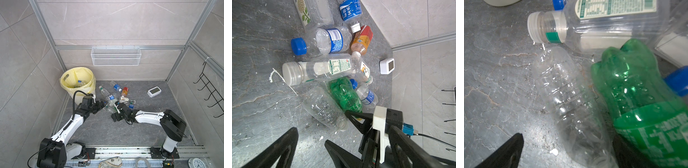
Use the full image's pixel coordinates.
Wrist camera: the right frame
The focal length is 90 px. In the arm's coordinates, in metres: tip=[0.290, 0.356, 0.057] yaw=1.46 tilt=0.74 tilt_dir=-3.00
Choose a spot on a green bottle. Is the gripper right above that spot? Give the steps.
Green bottle: at (636, 87)
Where the gripper would land: (573, 128)
Offset right in the image ~ 0.062 m
Offset up in the image ~ 0.041 m
Image right, in the arm's axes = (cos(yaw), sin(yaw)) = (cos(1.46), sin(1.46)) = (0.111, 0.994)
Image up, in the arm's axes = (-sin(yaw), cos(yaw)) = (-0.994, 0.111)
Move = offset right * image right + offset up * image up = 0.062 * (0.111, 0.994) + 0.041 * (-0.994, 0.111) = (-0.034, 0.066) m
New position = tip + move = (0.290, 0.356) + (-0.034, 0.066) = (0.256, 0.422) m
Distance to move = sqrt((-0.034)**2 + 0.066**2) = 0.074 m
Lined up (within 0.02 m)? 0.074 >= 0.02, so no
